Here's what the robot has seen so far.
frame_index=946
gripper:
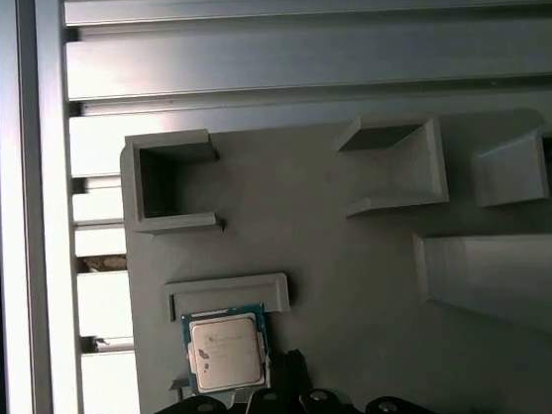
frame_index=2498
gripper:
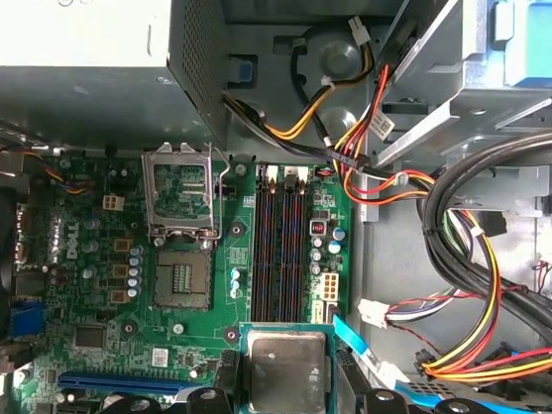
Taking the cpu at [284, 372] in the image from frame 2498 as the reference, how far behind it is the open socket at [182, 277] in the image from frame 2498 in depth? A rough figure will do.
Approx. 0.12 metres.
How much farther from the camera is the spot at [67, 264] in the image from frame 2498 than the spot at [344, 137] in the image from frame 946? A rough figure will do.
0.09 metres.
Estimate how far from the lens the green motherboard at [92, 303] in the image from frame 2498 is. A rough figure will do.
Approx. 0.28 metres.
